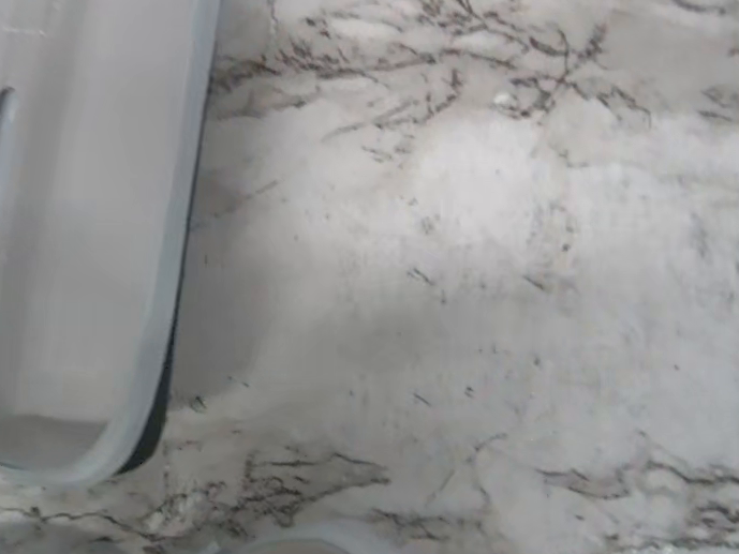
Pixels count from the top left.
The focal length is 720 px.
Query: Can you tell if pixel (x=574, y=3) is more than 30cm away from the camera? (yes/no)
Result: No
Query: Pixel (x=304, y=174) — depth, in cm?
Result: ~22.2cm
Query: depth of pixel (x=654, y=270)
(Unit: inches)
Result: ~9.0in
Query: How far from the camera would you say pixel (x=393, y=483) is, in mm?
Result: ~202mm
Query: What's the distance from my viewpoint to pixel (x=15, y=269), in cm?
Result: ~21.1cm
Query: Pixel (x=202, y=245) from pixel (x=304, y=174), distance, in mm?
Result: ~37mm
